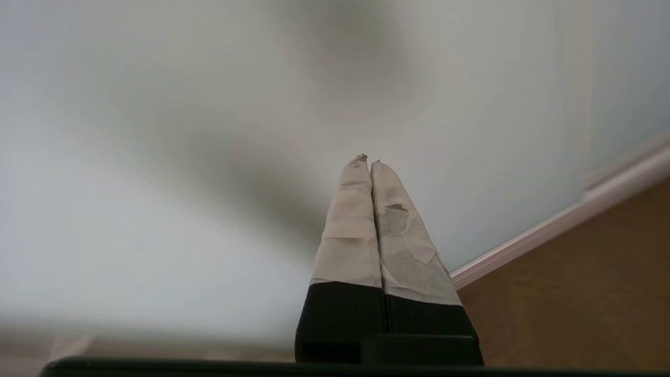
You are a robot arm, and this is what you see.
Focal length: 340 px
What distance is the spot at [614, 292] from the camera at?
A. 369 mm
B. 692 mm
B
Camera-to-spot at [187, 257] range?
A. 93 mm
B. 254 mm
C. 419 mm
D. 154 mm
C
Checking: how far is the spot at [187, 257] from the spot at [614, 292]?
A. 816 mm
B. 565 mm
A
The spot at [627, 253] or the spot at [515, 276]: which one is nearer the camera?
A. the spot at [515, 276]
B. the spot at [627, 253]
B
